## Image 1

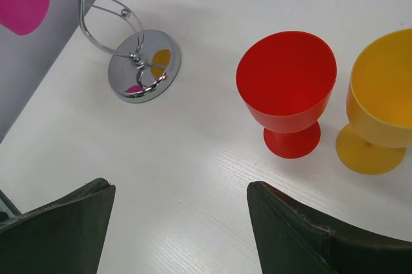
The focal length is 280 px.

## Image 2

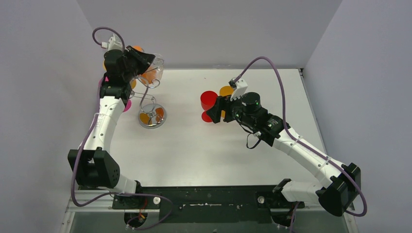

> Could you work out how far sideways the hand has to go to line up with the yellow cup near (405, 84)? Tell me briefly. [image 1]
I'd say 199 mm to the right.
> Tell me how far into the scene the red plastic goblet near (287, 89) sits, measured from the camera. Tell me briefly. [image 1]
About 279 mm from the camera.
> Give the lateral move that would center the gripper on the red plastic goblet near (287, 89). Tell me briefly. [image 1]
107 mm to the right.
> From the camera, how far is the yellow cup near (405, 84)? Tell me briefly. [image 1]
Estimated at 244 mm.
